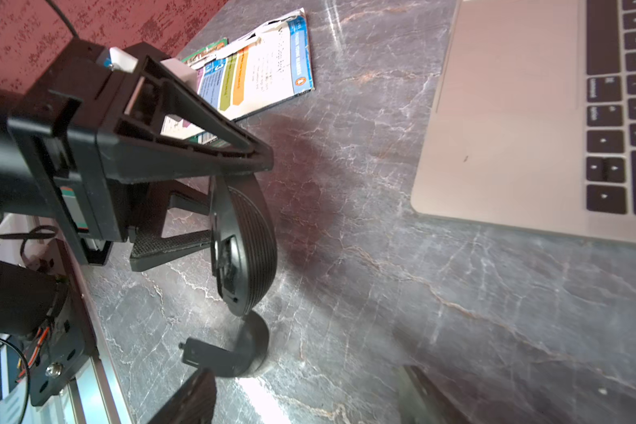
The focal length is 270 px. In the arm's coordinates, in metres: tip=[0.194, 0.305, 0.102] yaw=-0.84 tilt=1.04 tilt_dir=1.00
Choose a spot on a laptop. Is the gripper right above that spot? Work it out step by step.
Laptop: pixel (559, 146)
Going straight down, the gripper lands at: (364, 389)
Offset right in the picture ≈ 0.139 m
Offset up in the picture ≈ 0.127 m
Picture right, in the arm's axes = (cos(yaw), sin(yaw)) = (cos(-0.84), sin(-0.84)) = (0.667, -0.745)
Picture up, in the arm's axes = (-sin(yaw), cos(yaw)) = (0.745, 0.667)
Move = offset right · picture right + offset up · picture up = 0.139 · (0.667, -0.745) + 0.127 · (0.745, 0.667) = (0.187, -0.019) m
Goal = tip + move = (0.194, 0.305) + (0.187, -0.019) = (0.381, 0.286) m
Distance to move = √(0.187² + (-0.019)²) = 0.188 m
Lined up (within 0.02 m)? 0.188 ≥ 0.02, so no
